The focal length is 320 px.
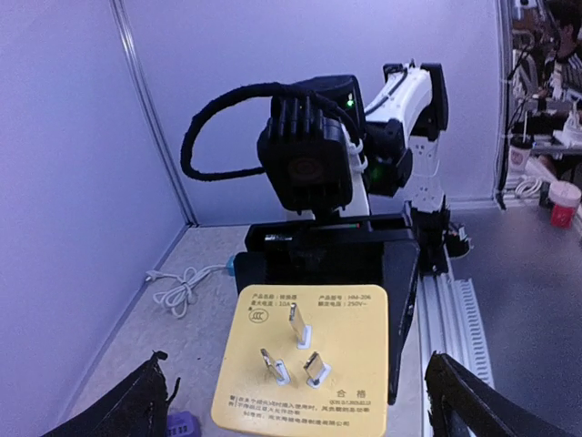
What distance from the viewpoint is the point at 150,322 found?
715mm

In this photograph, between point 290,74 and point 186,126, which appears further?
point 186,126

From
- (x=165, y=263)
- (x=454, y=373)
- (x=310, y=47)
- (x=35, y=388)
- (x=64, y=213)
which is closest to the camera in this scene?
(x=454, y=373)

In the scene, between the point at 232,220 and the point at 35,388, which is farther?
the point at 232,220

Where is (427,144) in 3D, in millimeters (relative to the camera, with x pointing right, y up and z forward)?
(246, 136, 538)

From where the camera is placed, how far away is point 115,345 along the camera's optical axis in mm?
664

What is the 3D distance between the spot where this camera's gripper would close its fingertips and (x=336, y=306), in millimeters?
31

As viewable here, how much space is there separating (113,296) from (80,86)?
21.65 inches

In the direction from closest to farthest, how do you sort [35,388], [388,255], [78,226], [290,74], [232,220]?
[388,255] → [35,388] → [78,226] → [290,74] → [232,220]

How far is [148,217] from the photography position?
912 mm

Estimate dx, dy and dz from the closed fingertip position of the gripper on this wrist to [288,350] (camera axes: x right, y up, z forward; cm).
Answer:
(-0.2, 0.5, 1.2)

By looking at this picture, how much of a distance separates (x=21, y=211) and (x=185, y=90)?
0.570 meters

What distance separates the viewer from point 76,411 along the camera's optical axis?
0.506m

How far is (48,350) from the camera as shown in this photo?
520mm

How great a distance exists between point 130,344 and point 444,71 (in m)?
1.018

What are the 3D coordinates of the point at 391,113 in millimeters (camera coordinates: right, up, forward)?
(107, 114, 324)

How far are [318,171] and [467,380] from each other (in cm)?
9.8

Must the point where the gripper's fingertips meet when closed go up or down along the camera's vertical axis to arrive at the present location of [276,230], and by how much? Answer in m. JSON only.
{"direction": "up", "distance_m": 0.044}

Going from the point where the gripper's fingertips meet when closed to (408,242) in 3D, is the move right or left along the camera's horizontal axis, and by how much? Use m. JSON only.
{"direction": "right", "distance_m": 0.060}

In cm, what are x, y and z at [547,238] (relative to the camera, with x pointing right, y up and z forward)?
(66.9, -5.0, 65.5)

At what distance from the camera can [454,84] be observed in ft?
2.284

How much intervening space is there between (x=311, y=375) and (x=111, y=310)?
2.690 ft

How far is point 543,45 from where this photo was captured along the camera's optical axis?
5.635ft

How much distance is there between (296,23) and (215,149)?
0.452 meters

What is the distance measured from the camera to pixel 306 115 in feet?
0.406

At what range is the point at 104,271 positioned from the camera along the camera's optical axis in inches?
28.37

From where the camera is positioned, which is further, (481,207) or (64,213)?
(481,207)
